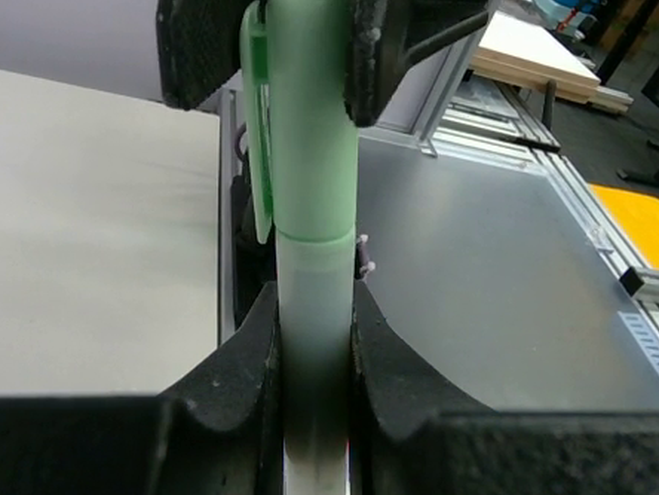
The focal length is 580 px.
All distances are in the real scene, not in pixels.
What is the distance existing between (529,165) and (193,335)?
0.648m

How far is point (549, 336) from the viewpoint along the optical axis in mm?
619

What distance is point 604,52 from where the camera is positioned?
4.312 m

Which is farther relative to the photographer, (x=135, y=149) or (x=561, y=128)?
(x=561, y=128)

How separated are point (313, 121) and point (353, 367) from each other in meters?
0.044

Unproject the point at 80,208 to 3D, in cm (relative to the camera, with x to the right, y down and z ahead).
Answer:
(-22.9, -3.6, 53.0)

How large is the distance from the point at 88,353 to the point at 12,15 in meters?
0.480

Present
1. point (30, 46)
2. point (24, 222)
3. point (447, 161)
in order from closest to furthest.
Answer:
1. point (24, 222)
2. point (30, 46)
3. point (447, 161)

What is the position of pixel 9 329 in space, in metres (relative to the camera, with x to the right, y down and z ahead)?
(-0.231, 0.059, 0.418)

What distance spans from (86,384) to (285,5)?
15.32 inches

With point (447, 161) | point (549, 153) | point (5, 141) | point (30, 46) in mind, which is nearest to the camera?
point (5, 141)

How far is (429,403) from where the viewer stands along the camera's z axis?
0.077 meters

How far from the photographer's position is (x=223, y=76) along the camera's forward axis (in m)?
0.088

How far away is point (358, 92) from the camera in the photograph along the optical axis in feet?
0.236

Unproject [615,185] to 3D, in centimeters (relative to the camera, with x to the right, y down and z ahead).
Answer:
(151.0, -33.1, 306.5)

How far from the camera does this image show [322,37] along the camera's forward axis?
0.081m

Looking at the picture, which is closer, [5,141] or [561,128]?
[5,141]

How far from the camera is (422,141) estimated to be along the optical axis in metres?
0.857

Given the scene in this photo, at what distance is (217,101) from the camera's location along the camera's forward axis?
0.787 m

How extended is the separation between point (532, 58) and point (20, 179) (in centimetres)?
89.8

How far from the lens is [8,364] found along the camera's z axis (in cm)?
39.8

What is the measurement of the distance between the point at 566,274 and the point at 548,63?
53.9cm

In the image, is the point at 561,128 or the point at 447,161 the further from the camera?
the point at 561,128
